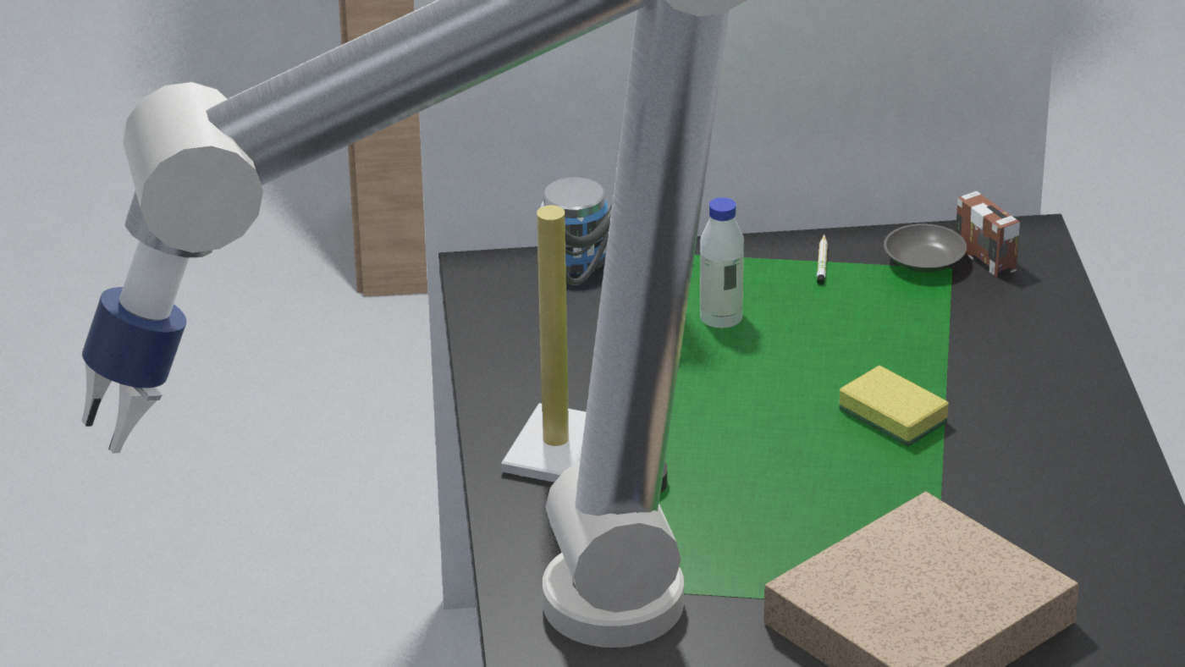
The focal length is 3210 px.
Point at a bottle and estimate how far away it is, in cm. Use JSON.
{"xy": [721, 267], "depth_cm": 361.7}
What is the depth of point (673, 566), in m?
3.156
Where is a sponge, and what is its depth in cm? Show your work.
Pixel: (893, 405)
Opposite edges: (850, 383), (936, 428)
Size in pixels = √((936 - 850)² + (428 - 383)²) = 97 px
Actual size ≈ 10.9 cm
Depth = focal length · actual size / size in pixels = 3210 · 10.9 / 97 = 360.7 cm
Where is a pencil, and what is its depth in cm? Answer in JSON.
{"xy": [822, 261], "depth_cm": 376.1}
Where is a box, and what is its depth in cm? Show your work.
Pixel: (921, 595)
Opposite edges: (774, 579), (1071, 579)
Size in pixels = 1071 - 774 = 297 px
Actual size ≈ 29.4 cm
Depth = focal length · actual size / size in pixels = 3210 · 29.4 / 297 = 317.8 cm
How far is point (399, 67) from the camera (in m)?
2.820
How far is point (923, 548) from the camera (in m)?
3.233
